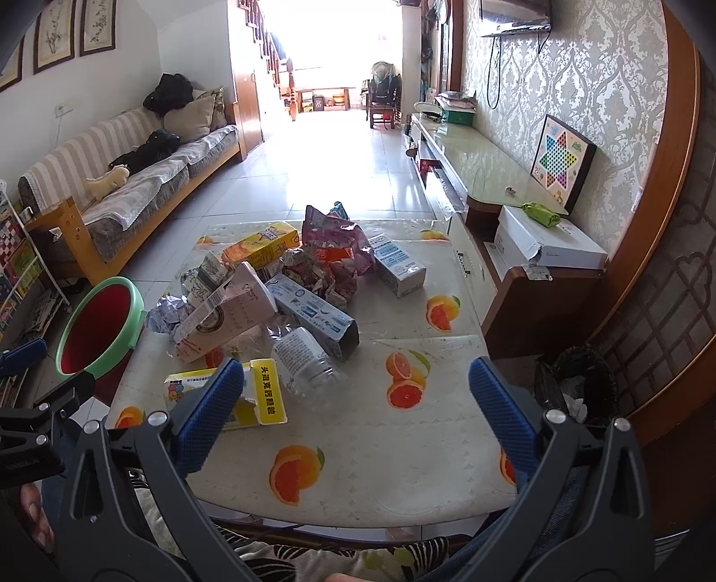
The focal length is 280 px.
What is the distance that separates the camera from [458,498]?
20.0cm

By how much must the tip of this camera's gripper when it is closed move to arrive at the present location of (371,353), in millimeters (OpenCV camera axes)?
(18, 56, 210)

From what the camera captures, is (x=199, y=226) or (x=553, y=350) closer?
(x=553, y=350)

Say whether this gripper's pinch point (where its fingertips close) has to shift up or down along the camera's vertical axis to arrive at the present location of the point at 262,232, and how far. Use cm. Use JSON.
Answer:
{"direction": "up", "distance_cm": 12.5}

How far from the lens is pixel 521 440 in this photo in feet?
0.204

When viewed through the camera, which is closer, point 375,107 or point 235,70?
point 235,70

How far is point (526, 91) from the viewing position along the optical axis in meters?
0.860

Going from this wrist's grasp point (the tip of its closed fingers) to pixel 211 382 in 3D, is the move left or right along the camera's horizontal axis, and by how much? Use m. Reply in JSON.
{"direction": "left", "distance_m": 0.054}

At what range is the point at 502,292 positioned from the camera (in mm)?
603

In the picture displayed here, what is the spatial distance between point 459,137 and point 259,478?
5.388 ft

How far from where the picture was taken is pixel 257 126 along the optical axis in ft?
8.216

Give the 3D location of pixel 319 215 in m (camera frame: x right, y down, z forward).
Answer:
(-0.057, -0.101, 0.418)

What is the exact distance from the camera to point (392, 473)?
229 mm

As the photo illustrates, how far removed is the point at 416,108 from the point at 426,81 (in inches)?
55.96

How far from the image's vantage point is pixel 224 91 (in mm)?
1836

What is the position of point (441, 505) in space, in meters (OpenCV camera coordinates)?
(0.086, 0.225, 0.197)

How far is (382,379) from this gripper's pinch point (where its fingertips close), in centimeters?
20.2

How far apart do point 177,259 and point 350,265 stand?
1.225 metres

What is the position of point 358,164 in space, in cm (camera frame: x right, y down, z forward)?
(1.7, -89.9, 201.3)

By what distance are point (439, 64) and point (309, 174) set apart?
1.597 meters

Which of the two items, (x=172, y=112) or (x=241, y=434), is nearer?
(x=241, y=434)

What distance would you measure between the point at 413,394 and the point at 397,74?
3526mm

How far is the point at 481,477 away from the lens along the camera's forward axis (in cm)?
21.3

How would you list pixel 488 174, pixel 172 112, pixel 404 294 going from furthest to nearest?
1. pixel 172 112
2. pixel 488 174
3. pixel 404 294

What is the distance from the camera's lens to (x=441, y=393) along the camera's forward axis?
29.3cm

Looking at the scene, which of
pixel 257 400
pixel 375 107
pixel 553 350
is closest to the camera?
pixel 257 400

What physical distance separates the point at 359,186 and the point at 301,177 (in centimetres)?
45.5
